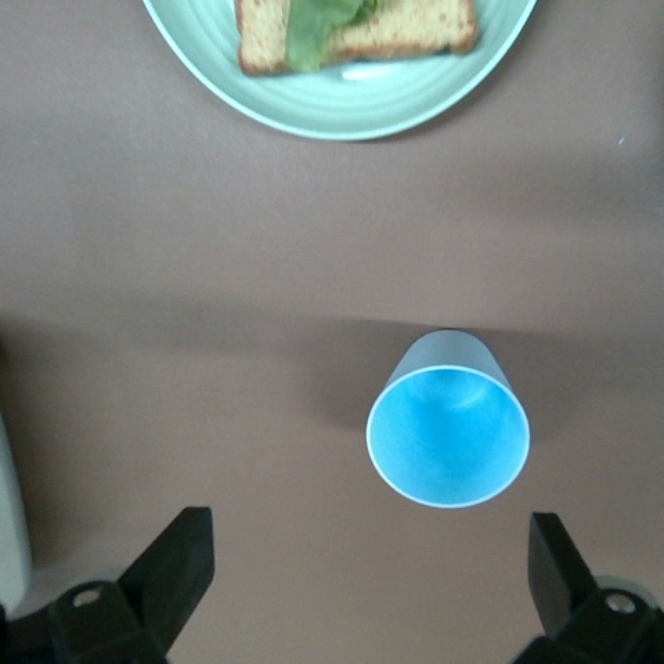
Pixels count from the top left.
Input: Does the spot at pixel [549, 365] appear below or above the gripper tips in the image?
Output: above
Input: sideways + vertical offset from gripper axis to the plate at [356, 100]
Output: left: 1.5 centimetres, up: 17.4 centimetres
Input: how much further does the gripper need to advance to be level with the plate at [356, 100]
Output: approximately 12.7 centimetres
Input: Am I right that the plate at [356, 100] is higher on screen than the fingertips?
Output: yes
